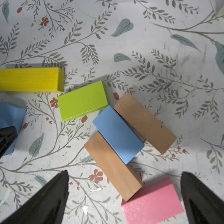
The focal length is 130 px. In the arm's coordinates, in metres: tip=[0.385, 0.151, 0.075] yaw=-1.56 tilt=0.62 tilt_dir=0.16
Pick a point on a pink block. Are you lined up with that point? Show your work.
Pink block: at (152, 203)
Where the gripper would land, going straight down: (132, 161)
Gap right in the picture ≈ 0.023 m
Gap up in the picture ≈ -0.040 m
Picture right, in the arm's axes = (cos(yaw), sin(yaw)) = (cos(-1.56), sin(-1.56)) = (0.011, -1.000)
Picture up, in the arm's axes = (-sin(yaw), cos(yaw)) = (1.000, 0.011)
Move = gap right * picture right + gap up * picture up = 0.023 * (0.011, -1.000) + (-0.040) * (1.000, 0.011) = (-0.040, -0.023) m
New position = tip + move = (0.385, 0.151) + (-0.040, -0.023) = (0.345, 0.128) m
Length of the move = sqrt((-0.040)^2 + (-0.023)^2) = 0.046 m
Lined up (within 0.02 m)? 0.046 >= 0.02, so no
